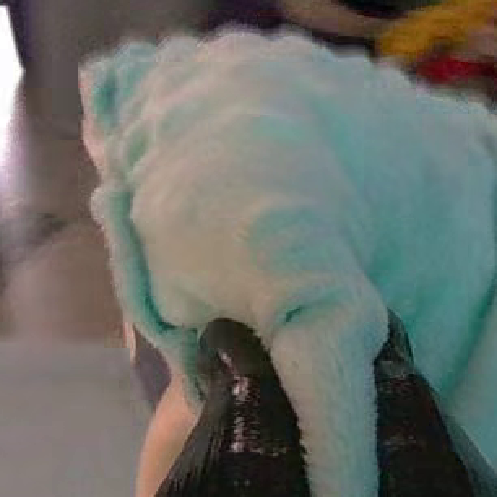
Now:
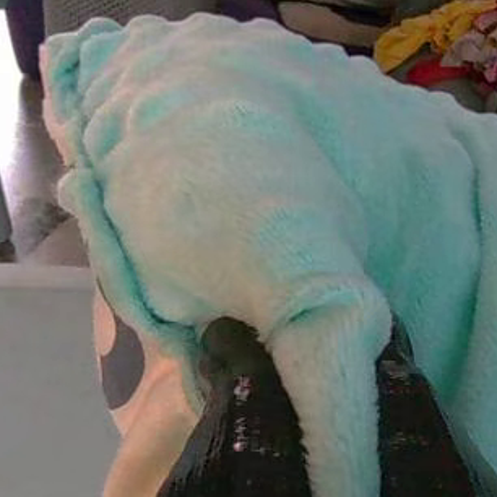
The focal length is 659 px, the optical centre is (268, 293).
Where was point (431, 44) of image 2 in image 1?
[444, 38]
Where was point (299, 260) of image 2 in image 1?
moved
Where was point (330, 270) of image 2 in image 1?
moved
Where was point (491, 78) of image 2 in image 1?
out of view
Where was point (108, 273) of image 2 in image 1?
moved
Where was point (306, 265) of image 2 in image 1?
moved
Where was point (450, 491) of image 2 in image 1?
on the gripper
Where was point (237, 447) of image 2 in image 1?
on the gripper
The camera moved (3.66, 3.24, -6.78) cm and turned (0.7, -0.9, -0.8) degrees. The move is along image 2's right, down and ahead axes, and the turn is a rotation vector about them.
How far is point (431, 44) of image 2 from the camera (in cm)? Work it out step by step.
Match in image 1: (444, 38)
Lens distortion: small
Without the rotation = (444, 38) rotated by (-0.7, 0.9, 0.8) degrees = (458, 49)
Shift in x = 458 − 431 = 27 px
Pixels from centre = 458 − 268 = 190 px
Depth = (focal length × move right − pixels from centre × move ahead) / shift = (659 × 3.66 − 190 × (-6.78)) / 27 = (2411.94 − (-1288.2)) / 27 = 3700.14 / 27 = 137.0 cm
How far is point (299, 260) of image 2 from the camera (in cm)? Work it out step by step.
Match in image 1: it moved, so can't triangulate
Depth by eye ≈ 7.9 cm
